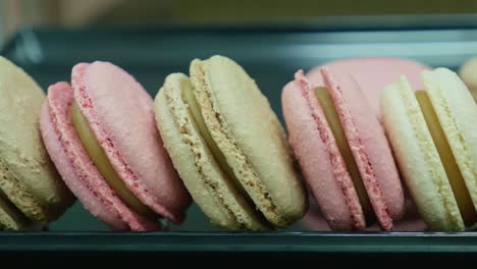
1. How distant is the macaron at pixel (228, 147) from the pink macaron at pixel (372, 92), in inches?
3.2in
2. Which is nearer to us in this shot, the macaron shell at pixel (250, 138) or the pink macaron at pixel (372, 92)?
the macaron shell
3. What is the true length of the macaron at pixel (228, 147), not its size in pixels, in inches?
1.6in
